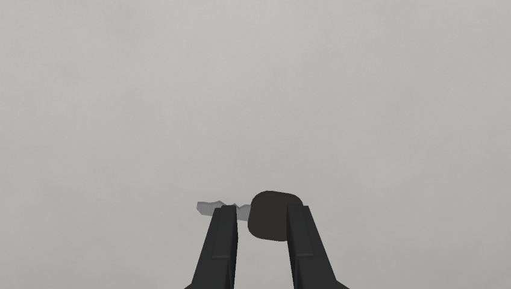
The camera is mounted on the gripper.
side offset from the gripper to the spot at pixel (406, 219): 3.1 inches to the right.
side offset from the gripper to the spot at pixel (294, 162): 0.6 inches to the right.
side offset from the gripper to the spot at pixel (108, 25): 2.5 inches to the left.
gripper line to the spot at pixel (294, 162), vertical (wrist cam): 0.8 inches up.
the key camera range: 6.0 inches.
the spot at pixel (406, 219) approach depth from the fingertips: 0.8 inches.
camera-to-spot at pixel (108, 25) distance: 4.8 inches.
